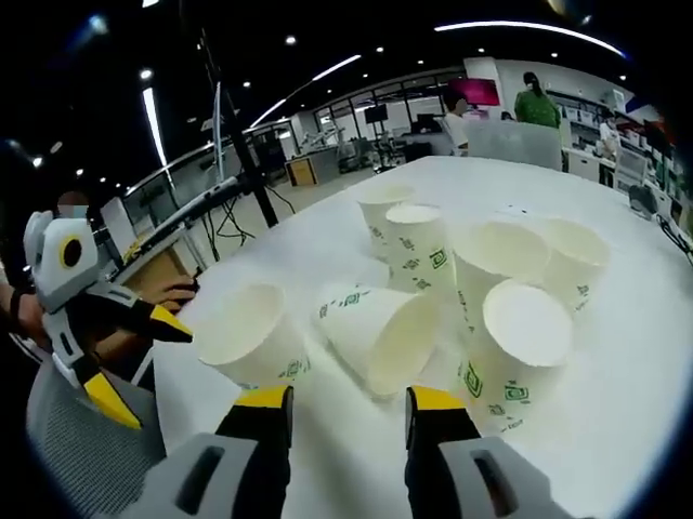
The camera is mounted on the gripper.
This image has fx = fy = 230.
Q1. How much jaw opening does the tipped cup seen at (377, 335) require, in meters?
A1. The tipped cup seen at (377, 335): about 0.065 m.

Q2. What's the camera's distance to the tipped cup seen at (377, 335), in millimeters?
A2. Approximately 124 mm.

